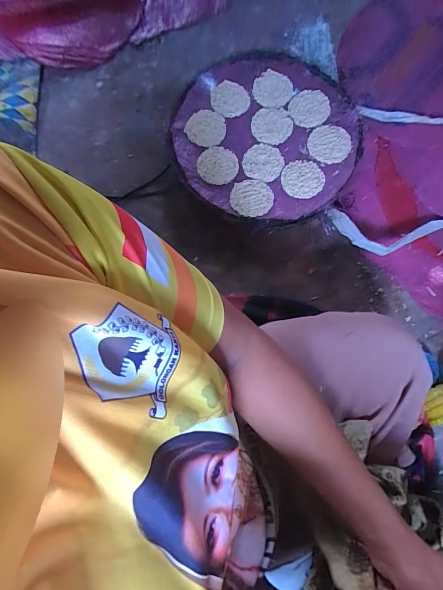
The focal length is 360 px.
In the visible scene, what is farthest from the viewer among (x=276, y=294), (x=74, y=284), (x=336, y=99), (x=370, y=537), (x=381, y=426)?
(x=336, y=99)

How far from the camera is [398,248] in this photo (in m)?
0.621

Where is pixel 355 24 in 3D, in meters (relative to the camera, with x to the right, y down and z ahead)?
(0.287, -0.581, 0.762)

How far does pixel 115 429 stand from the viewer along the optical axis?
0.691ft

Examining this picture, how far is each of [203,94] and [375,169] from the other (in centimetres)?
37.5

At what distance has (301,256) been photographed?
0.659 m

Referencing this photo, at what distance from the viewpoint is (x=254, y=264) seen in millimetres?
656

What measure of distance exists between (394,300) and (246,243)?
287 mm

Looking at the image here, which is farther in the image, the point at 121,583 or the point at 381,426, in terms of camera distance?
the point at 381,426

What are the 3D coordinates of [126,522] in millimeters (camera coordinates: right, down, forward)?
(-58, 140, 218)

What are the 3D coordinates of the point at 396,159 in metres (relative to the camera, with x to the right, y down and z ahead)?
(0.343, -0.265, 0.695)

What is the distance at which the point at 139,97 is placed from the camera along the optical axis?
29.50 inches

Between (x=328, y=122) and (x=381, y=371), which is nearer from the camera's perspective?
(x=381, y=371)

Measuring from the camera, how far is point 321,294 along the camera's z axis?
645 millimetres

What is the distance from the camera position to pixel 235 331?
36.1 centimetres

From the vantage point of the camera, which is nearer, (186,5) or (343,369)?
(343,369)

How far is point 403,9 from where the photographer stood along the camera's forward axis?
0.763 meters

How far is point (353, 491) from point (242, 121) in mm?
653

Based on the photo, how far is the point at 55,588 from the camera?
0.593 ft

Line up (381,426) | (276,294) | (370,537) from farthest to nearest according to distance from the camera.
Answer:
(276,294)
(381,426)
(370,537)

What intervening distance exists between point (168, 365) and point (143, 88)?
73.7 cm

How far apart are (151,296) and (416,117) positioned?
694 millimetres

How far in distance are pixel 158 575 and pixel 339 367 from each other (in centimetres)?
27.6
